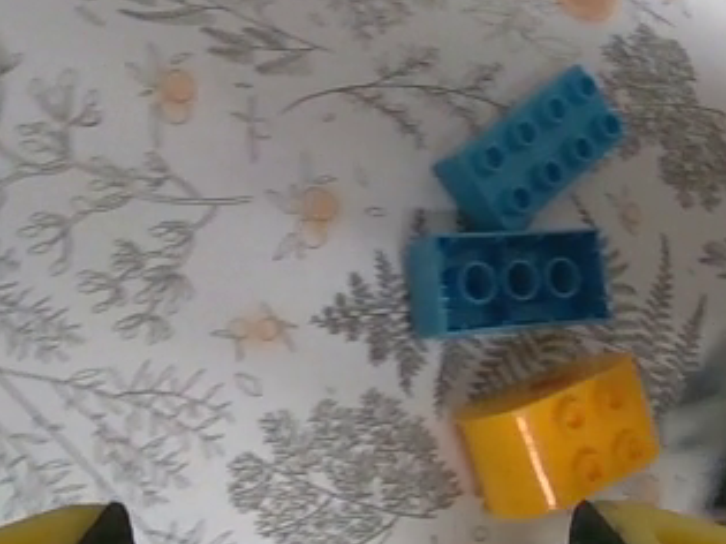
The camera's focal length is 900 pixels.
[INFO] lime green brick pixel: no lime green brick in this image
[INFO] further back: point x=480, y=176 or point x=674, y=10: point x=674, y=10
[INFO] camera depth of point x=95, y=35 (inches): 10.4
